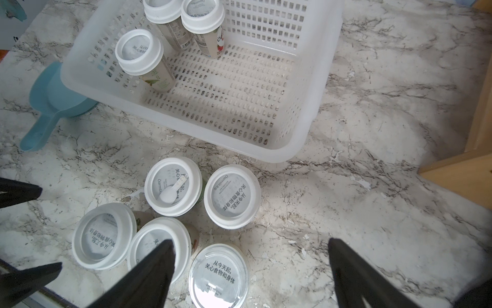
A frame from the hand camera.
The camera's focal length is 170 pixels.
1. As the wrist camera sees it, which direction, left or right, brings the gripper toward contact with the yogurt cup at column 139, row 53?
left
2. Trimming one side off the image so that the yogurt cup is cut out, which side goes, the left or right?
left
